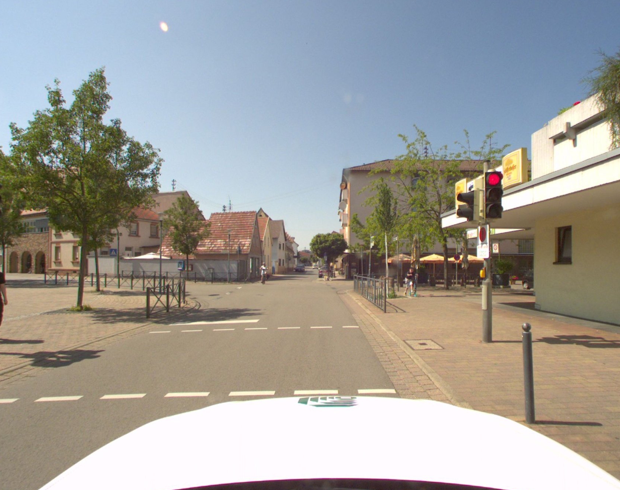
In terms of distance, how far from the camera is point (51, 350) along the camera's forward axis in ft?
21.8

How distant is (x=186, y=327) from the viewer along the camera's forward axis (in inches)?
353

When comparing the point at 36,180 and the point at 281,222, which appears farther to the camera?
the point at 281,222

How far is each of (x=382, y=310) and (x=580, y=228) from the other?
558 cm

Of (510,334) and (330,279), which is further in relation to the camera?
(330,279)

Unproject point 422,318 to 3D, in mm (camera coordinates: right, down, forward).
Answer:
(2890, 1877, 9099)

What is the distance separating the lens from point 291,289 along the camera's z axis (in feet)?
75.8

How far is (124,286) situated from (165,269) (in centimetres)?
865

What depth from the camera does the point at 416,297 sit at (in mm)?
14385

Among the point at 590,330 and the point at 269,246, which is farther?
the point at 269,246

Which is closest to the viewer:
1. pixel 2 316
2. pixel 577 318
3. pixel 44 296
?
pixel 2 316

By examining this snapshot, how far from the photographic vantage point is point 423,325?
8.01 meters

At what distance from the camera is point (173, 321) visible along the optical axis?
407 inches

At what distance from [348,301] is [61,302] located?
12087 mm

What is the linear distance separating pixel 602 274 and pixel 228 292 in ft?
58.8

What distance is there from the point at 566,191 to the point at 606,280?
10.0ft

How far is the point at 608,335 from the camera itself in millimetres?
6370

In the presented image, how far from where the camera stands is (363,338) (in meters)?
6.96

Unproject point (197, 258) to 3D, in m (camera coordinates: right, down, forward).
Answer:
(-12.34, 1.56, 39.79)

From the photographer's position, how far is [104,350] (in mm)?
6686

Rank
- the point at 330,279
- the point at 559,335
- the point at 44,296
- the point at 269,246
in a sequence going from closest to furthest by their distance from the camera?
the point at 559,335, the point at 44,296, the point at 330,279, the point at 269,246

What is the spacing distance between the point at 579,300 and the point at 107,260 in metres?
40.9

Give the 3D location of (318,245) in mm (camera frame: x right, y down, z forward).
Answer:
(831, 76, 37866)
